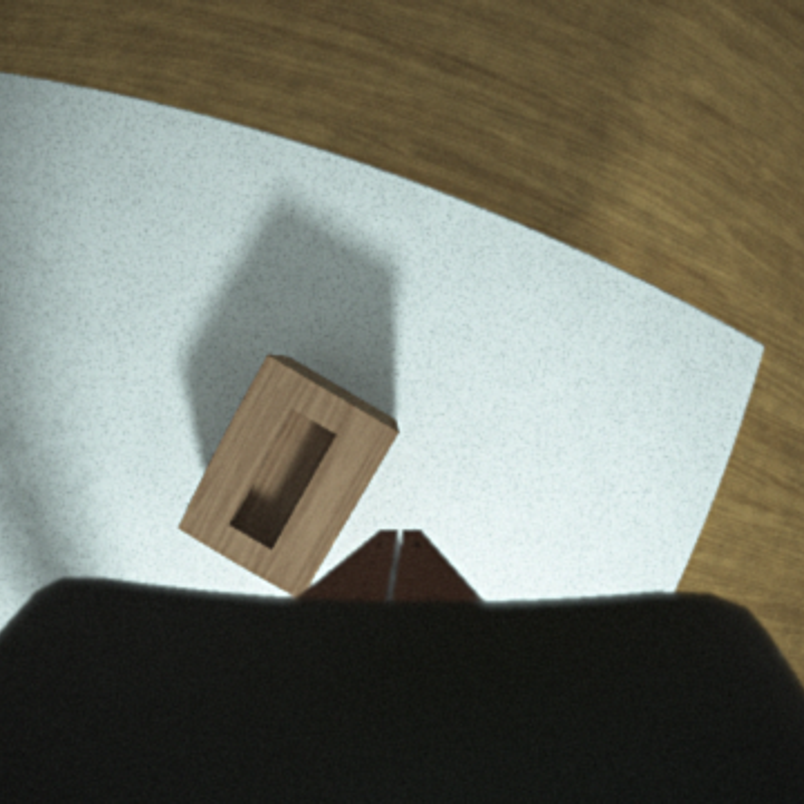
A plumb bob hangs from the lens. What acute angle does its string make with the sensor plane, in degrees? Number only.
86
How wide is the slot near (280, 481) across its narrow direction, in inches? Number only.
1.3
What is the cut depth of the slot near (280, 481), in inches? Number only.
0.8
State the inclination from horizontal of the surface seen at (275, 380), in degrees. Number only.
0
